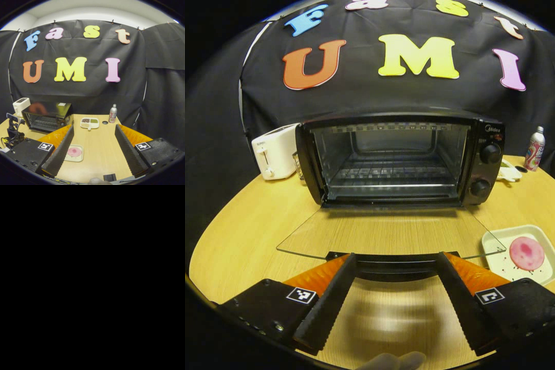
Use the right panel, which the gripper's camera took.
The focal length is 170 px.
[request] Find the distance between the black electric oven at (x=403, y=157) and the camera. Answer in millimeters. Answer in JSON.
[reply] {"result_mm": 397}
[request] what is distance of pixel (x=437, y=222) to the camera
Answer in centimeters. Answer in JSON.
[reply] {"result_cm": 24.1}
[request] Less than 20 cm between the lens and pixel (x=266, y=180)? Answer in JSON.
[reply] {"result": false}
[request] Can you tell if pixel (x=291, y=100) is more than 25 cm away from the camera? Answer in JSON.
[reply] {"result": true}
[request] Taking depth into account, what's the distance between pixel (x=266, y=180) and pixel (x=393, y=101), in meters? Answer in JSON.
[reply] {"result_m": 0.542}
